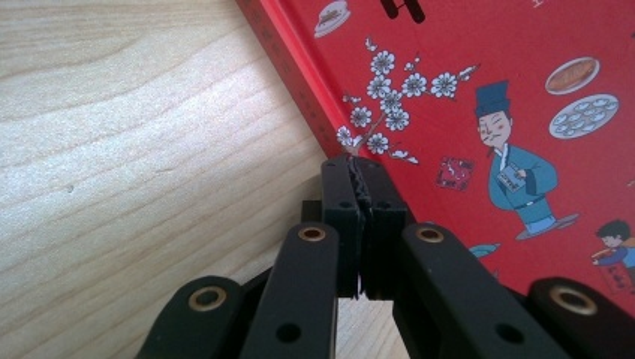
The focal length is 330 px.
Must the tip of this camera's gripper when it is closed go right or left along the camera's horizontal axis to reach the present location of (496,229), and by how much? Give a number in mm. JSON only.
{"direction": "right", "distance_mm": 46}

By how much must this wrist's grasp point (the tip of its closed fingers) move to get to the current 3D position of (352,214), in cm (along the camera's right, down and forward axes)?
(-0.2, 0.6, -4.1)

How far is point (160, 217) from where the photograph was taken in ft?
0.271

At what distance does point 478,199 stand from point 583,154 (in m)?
0.029

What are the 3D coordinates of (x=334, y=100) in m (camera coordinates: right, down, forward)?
(0.005, -0.023, 0.096)

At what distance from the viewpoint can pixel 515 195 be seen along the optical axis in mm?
95

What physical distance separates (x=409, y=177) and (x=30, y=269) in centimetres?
9.8

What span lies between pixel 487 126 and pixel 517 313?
0.191 ft

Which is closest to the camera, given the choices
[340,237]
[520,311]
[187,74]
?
[520,311]

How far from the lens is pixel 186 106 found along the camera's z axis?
91 millimetres

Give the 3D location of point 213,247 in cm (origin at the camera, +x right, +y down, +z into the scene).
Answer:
(-2.8, 1.8, 8.8)

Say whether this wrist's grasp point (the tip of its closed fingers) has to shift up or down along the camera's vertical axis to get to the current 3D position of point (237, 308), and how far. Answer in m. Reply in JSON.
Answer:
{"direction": "down", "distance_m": 0.020}

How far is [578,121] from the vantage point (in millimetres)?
84

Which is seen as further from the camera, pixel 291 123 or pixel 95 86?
pixel 291 123

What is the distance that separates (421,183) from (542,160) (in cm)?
3.3

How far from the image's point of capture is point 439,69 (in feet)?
0.293

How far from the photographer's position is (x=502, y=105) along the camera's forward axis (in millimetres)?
89

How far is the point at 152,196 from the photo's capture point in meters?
0.082

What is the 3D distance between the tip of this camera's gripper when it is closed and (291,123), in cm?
2.8

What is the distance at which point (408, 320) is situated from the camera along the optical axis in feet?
0.221

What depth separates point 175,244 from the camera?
3.28 inches

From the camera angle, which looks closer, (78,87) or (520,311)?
(520,311)

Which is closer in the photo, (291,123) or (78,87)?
(78,87)

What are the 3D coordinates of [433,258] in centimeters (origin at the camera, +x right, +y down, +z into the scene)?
(2.2, 1.5, 6.2)

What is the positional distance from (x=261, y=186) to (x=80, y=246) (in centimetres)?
4.7

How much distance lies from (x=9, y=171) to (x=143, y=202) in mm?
26

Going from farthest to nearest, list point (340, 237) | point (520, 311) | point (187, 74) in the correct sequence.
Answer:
point (187, 74), point (340, 237), point (520, 311)
